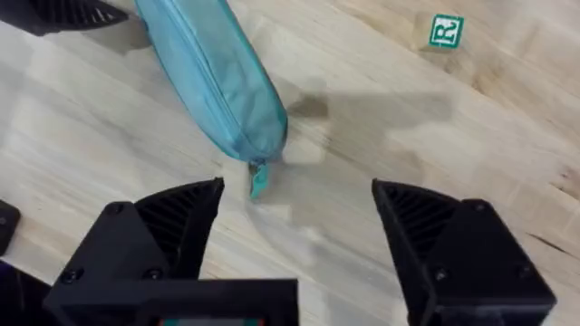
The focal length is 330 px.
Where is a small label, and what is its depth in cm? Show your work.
Location: (446, 30)
Opposite edges: (432, 29), (460, 33)
Size in pixels = sqrt((460 - 432)^2 + (33 - 29)^2) = 28 px
Physical size ≈ 2.8 cm
Distance from the camera = focal length * physical size / size in pixels = 330 * 2.8 / 28 = 33.0 cm
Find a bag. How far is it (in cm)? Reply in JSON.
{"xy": [208, 58], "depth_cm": 27.6}
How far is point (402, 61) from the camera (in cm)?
35.4
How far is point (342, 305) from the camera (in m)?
0.40
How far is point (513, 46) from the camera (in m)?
0.35
